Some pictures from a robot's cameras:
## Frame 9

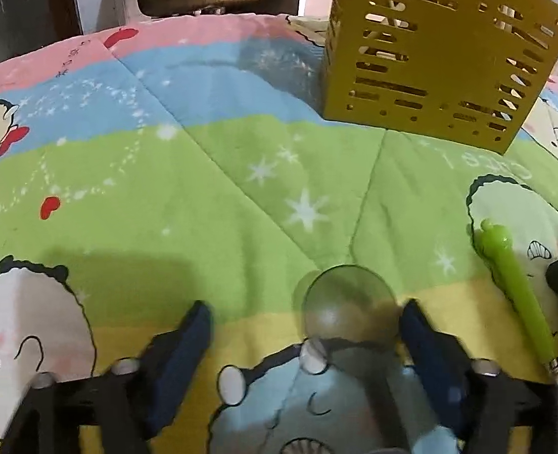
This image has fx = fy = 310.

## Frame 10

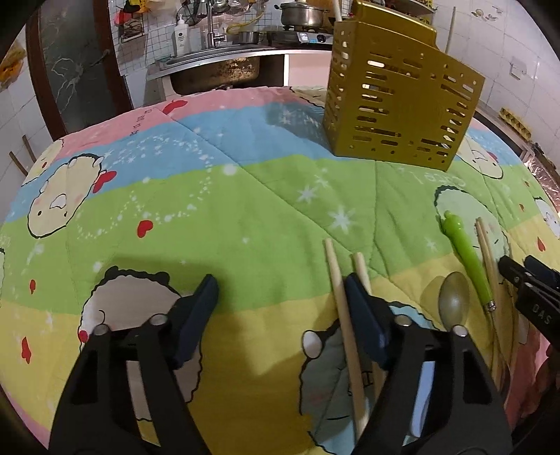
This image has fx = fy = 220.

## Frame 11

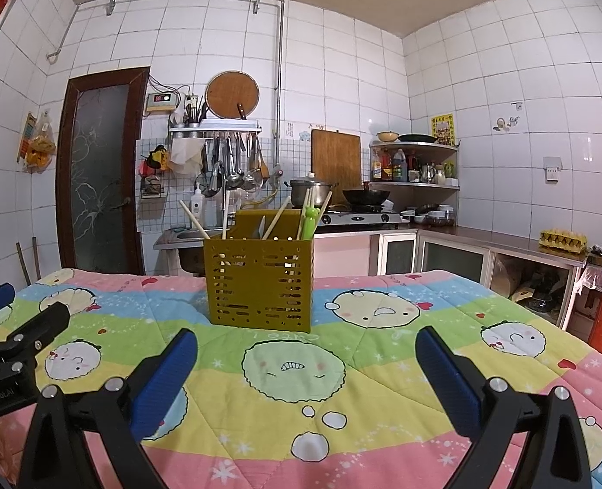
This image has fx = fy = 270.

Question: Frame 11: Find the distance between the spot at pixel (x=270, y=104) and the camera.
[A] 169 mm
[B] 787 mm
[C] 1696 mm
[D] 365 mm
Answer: C

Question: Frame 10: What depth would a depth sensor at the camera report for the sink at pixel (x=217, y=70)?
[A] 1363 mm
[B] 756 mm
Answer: B

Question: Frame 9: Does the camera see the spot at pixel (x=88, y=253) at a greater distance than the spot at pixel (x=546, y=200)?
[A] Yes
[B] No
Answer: B

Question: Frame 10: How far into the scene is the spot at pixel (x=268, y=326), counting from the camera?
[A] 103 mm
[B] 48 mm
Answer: A

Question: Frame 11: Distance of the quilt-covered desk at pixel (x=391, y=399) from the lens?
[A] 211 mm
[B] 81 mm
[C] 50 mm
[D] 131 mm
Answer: A

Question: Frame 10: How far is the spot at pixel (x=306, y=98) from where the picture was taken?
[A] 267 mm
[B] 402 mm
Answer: A

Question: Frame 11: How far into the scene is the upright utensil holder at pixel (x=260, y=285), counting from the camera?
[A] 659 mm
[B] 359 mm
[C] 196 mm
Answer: B

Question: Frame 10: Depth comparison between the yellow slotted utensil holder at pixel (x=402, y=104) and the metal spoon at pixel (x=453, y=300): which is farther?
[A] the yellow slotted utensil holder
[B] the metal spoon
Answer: A

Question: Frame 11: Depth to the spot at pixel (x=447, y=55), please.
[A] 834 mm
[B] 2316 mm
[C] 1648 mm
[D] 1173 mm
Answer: C

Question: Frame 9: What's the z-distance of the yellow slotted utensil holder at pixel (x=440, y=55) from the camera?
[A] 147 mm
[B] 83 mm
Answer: A

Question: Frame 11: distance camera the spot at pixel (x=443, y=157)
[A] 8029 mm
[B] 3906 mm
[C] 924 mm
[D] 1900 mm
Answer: D

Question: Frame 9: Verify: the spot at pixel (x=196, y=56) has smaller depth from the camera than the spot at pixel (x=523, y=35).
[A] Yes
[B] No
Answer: B

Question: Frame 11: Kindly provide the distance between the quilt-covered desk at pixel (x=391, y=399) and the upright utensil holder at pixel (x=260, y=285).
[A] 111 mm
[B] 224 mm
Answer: B

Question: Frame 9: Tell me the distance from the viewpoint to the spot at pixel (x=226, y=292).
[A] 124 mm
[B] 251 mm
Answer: A

